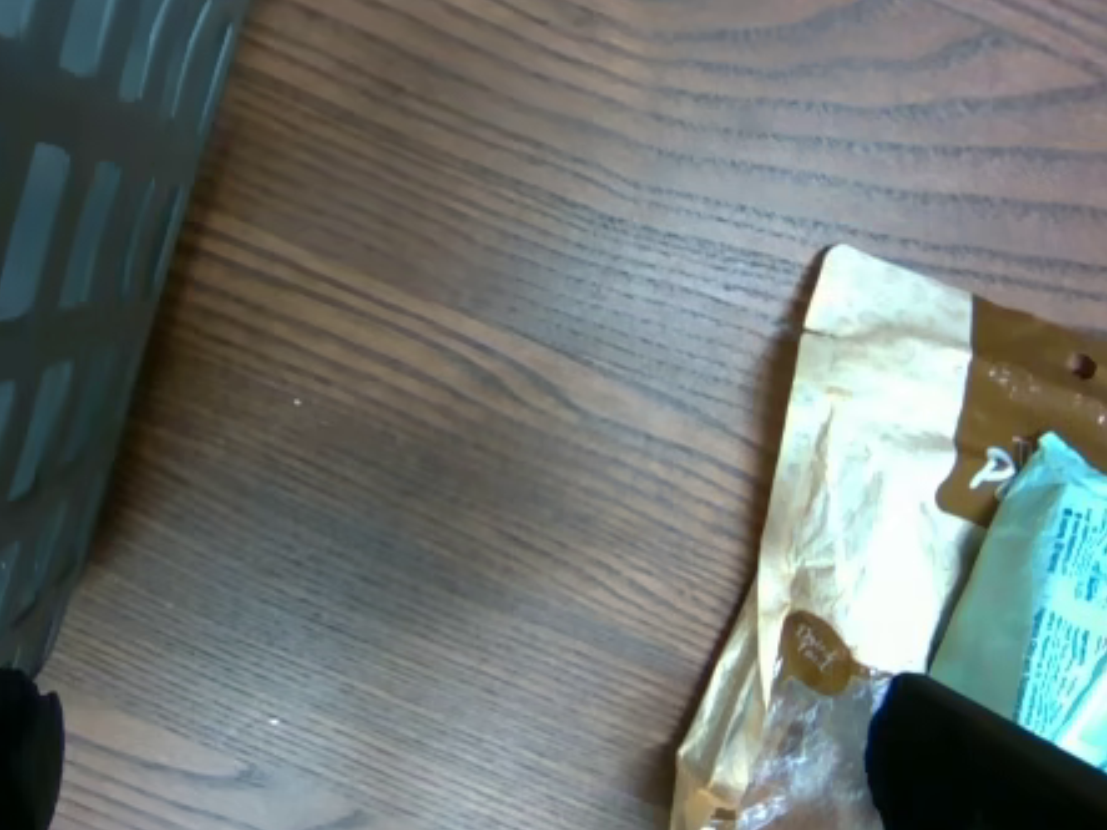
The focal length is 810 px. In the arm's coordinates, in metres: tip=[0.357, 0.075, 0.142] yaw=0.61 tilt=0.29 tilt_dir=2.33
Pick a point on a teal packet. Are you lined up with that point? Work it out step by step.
Teal packet: at (1085, 634)
Going straight down, the gripper lands at: (456, 463)
Gap right in the picture ≈ 0.153 m
Gap up in the picture ≈ -0.029 m
Picture right, in the arm's axes = (cos(yaw), sin(yaw)) = (cos(0.61), sin(0.61)) = (0.820, 0.573)
Picture up, in the arm's axes = (-sin(yaw), cos(yaw)) = (-0.573, 0.820)
Move = gap right × picture right + gap up × picture up = 0.153 × (0.820, 0.573) + (-0.029) × (-0.573, 0.820) = (0.142, 0.064) m
Target = tip + move = (0.357, 0.075) + (0.142, 0.064) = (0.499, 0.139) m
Length of the move = √(0.142² + 0.064²) = 0.156 m
Lined up (within 0.02 m)? 0.156 ≥ 0.02, so no
